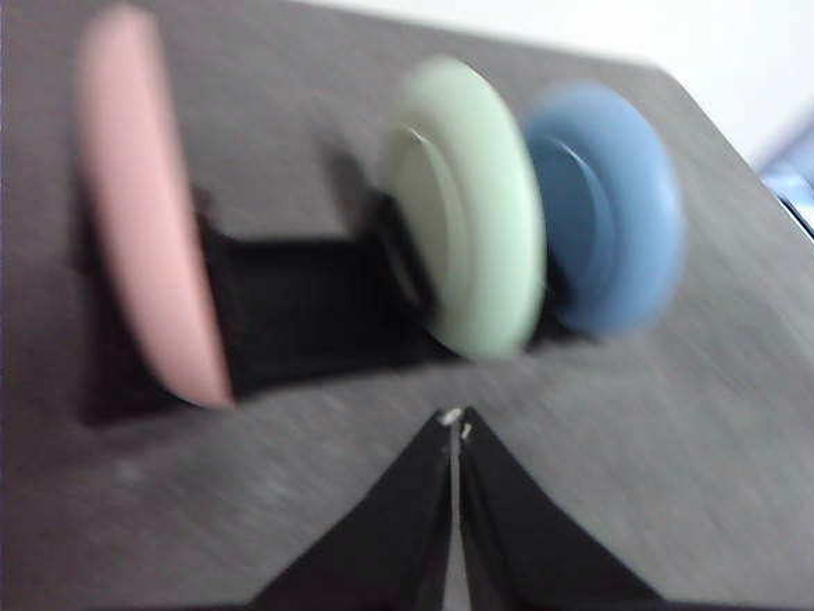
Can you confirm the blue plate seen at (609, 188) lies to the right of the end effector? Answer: Yes.
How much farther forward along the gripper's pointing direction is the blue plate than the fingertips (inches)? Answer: The axial distance from the jaws to the blue plate is 10.2 inches.
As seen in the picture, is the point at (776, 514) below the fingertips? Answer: Yes.
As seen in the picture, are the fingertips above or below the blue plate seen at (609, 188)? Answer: The fingertips appear below the blue plate seen at (609, 188) in the picture.
